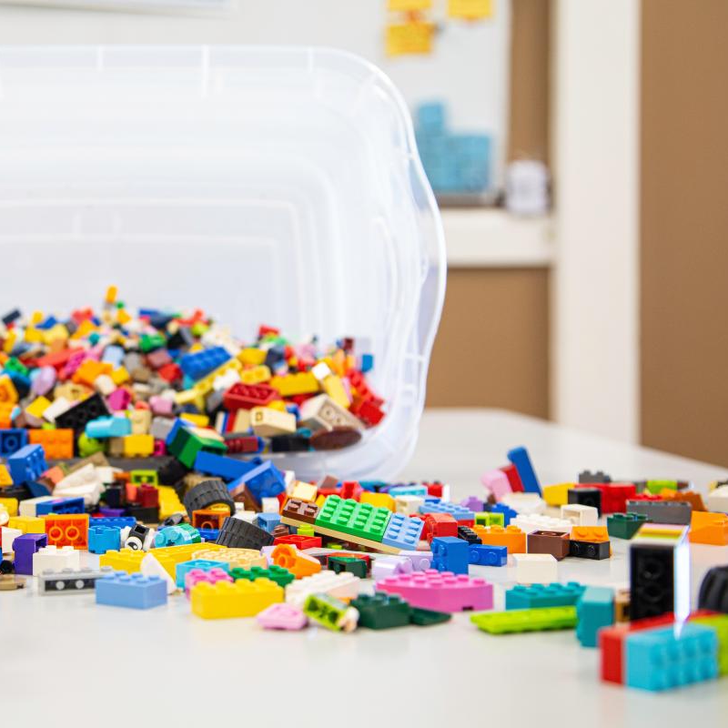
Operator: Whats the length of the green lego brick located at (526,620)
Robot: Around 4 centimetres
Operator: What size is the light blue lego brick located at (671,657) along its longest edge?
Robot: Around 3 centimetres
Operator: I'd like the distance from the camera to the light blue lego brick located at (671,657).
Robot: Around 54 centimetres
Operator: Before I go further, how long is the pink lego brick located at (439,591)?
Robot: Around 4 centimetres
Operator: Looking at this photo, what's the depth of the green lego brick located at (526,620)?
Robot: Around 61 centimetres
